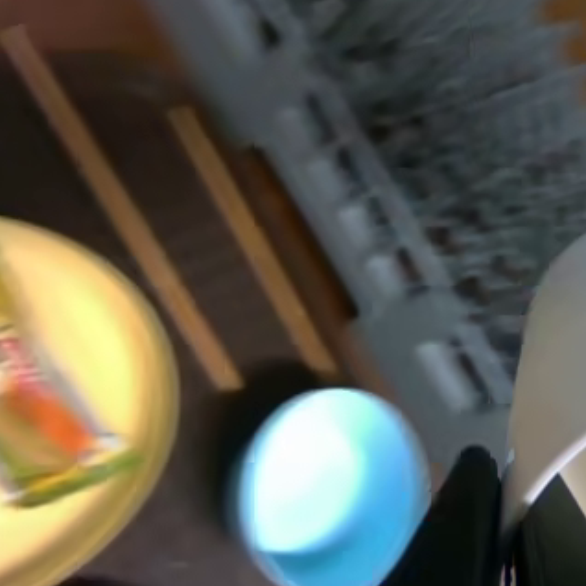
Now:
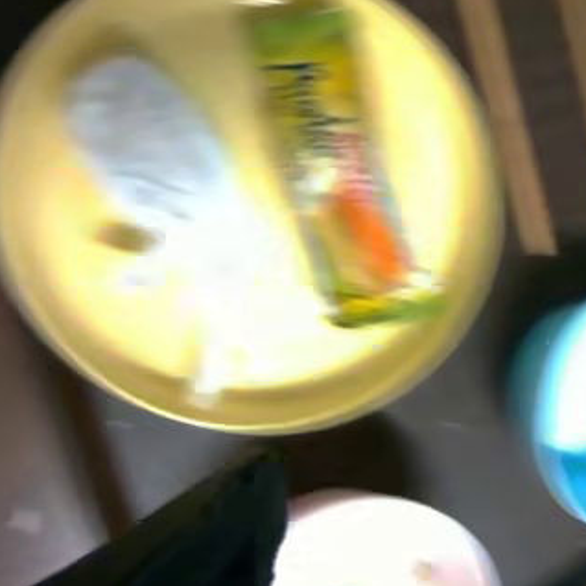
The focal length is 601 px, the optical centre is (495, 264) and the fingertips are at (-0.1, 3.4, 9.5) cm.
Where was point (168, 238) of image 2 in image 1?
out of view
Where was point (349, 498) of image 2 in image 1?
out of view
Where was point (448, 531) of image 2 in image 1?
out of view
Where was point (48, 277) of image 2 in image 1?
out of view
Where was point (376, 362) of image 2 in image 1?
[73, 529]
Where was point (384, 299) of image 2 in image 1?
[73, 469]
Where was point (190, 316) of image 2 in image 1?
out of view
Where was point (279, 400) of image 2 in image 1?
out of view
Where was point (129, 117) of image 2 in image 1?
out of view
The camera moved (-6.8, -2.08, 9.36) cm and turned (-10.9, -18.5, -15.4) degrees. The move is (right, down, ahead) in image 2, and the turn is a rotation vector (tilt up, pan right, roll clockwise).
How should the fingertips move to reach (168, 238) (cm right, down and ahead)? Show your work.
In image 1: out of view, so can't triangulate
Depth by eye ≈ 22.7 cm
Right of the camera = (x - centre x) · depth / focal length = (168 - 495) · 22.7 / 601 = -12.4 cm
Down from the camera = (y - centre y) · depth / focal length = (238 - 264) · 22.7 / 601 = -1.0 cm
From the fingertips = (right, down, depth) - fingertips = (-12.4, -1.0, 22.7) - (-0.1, 3.4, 9.5) = (-12.3, -4.4, 13.2) cm
Would the fingertips close on that exact spot? no
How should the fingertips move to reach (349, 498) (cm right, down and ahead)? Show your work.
In image 1: out of view, so can't triangulate
Depth by eye ≈ 22.9 cm
Right of the camera = (x - centre x) · depth / focal length = (349 - 495) · 22.9 / 601 = -5.6 cm
Down from the camera = (y - centre y) · depth / focal length = (498 - 264) · 22.9 / 601 = 8.9 cm
From the fingertips = (right, down, depth) - fingertips = (-5.6, 8.9, 22.9) - (-0.1, 3.4, 9.5) = (-5.5, 5.5, 13.4) cm
Would the fingertips close on that exact spot? no
